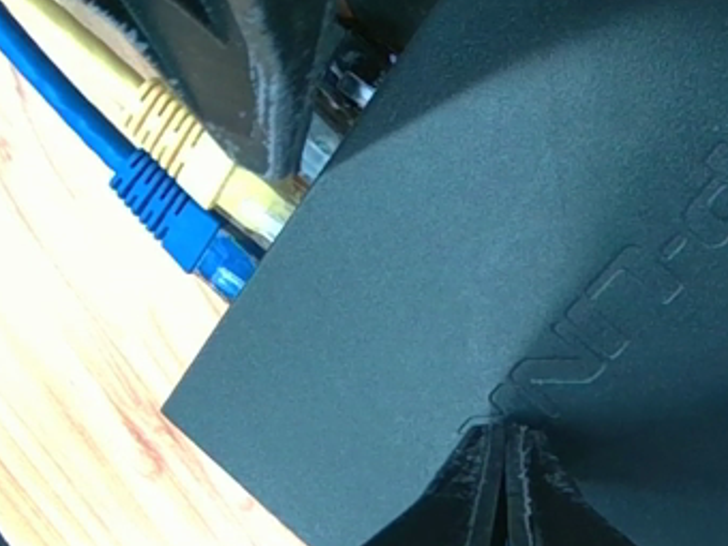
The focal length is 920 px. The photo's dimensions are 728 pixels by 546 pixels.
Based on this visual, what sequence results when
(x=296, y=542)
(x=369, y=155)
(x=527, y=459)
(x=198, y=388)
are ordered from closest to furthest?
(x=527, y=459) → (x=369, y=155) → (x=198, y=388) → (x=296, y=542)

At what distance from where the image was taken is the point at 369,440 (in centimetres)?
15.9

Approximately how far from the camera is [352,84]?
156 millimetres

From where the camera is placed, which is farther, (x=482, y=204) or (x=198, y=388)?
(x=198, y=388)

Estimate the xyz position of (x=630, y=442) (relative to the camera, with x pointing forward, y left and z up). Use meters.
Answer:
(0.139, -0.042, -0.026)

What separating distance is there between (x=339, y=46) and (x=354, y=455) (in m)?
0.069

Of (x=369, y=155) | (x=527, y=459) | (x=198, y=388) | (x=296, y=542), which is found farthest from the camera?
(x=296, y=542)

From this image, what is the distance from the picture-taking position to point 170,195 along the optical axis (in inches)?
6.91

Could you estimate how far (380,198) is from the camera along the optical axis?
147 millimetres

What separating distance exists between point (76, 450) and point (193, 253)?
0.079 metres

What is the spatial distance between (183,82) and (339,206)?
3.0 centimetres

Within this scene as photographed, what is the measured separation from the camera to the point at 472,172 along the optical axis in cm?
14.0

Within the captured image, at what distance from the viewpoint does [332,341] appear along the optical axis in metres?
0.157

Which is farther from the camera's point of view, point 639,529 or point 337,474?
point 337,474

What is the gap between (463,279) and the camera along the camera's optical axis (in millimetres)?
144

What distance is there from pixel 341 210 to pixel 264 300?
0.022m

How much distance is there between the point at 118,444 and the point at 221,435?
5.9cm

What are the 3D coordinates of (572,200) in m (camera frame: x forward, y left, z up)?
(0.134, -0.031, 0.011)

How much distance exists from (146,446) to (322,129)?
9.7cm

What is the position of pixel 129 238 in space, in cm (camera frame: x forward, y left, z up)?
(20.5, 4.8, 0.7)

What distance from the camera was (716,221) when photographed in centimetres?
12.6

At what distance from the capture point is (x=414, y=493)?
158mm
